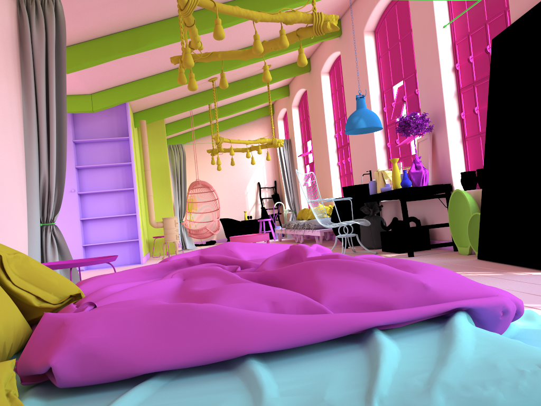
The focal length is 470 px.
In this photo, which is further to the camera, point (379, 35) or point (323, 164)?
point (323, 164)

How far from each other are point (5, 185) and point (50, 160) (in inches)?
26.2

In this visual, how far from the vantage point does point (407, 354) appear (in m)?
1.26

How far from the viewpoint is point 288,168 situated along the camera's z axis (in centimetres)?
1276

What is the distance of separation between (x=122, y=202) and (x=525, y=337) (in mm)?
7767

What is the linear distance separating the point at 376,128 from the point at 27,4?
4502 mm

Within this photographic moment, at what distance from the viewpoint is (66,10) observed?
4.94 meters

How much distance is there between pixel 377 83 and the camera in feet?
25.4

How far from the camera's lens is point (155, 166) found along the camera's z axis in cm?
1079

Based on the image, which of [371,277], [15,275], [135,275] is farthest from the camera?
[135,275]

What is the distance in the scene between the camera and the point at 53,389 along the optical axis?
1250mm

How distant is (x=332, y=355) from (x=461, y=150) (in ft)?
16.5

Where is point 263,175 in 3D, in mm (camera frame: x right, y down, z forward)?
(-222, -1017, 14604)

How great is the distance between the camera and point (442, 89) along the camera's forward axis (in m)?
5.69

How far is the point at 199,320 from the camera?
4.15ft

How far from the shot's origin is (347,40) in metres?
8.40

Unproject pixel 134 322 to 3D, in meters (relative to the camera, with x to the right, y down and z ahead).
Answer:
(-0.36, 0.30, 1.24)

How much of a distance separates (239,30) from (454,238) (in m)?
4.52

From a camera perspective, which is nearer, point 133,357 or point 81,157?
point 133,357

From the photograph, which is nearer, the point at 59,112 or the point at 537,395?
the point at 537,395

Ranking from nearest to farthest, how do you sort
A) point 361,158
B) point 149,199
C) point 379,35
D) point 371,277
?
point 371,277 → point 379,35 → point 361,158 → point 149,199

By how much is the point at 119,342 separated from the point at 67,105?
7.35 metres

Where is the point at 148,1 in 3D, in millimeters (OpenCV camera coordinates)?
(-1403, -2373, 5373)
